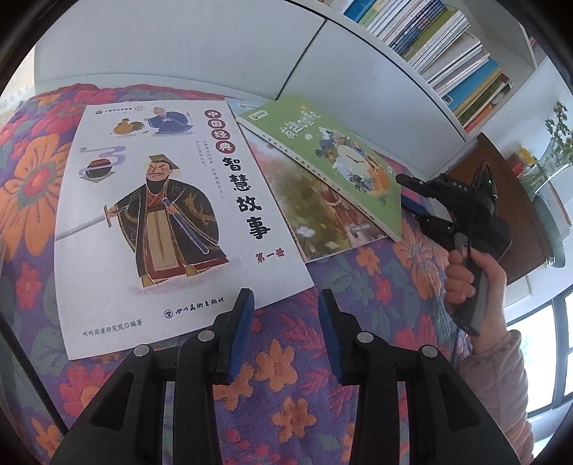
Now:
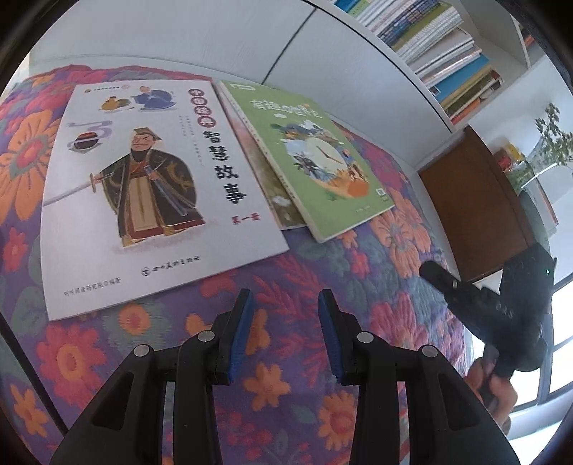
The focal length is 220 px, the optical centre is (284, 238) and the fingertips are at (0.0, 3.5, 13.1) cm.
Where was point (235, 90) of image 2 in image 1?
[252, 111]
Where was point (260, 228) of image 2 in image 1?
[285, 263]
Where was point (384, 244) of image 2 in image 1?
[405, 266]
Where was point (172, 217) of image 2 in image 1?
[193, 255]
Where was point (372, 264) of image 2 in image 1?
[395, 288]
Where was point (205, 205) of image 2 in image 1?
[227, 241]
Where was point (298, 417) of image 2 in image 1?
[323, 446]
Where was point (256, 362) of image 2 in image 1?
[284, 398]
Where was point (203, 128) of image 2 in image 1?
[223, 154]
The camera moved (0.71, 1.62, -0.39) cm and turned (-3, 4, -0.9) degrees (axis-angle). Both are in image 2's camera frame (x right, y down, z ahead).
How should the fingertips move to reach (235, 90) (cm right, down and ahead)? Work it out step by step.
In image 1: (252, 111)
Lens distortion: too large to triangulate
Depth ≈ 21.3 cm
Right of the camera ≈ -5.8 cm
Down from the camera ≈ -17.5 cm
Offset = (right, down, depth) − fingertips = (-5.8, -17.5, 21.3) − (0.0, 3.5, 13.1) = (-5.8, -21.0, 8.2) cm
Between the fingers? no
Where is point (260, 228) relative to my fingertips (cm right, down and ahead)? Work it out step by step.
In image 1: (285, 263)
Lens distortion: small
Without the rotation = (285, 263) rotated by (3, -4, 0.9) degrees = (269, 251)
Shift in y = 251 − 228 = 23 px
Pixels from centre = 251 − 238 = 13 px
Depth = (focal length × move down − pixels from centre × move ahead) / shift = (220 × 1.62 − 13 × (-0.39)) / 23 = (356.4 − (-5.07)) / 23 = 361.47 / 23 = 15.7 cm
Right of the camera = (x − centre x) × depth / focal length = (260 − 284) × 15.7 / 220 = -1.7 cm
Down from the camera = (y − centre y) × depth / focal length = (228 − 238) × 15.7 / 220 = -0.7 cm
Offset = (right, down, depth) − fingertips = (-1.7, -0.7, 15.7) − (0.0, 3.5, 13.1) = (-1.7, -4.2, 2.6) cm
Between the fingers? no
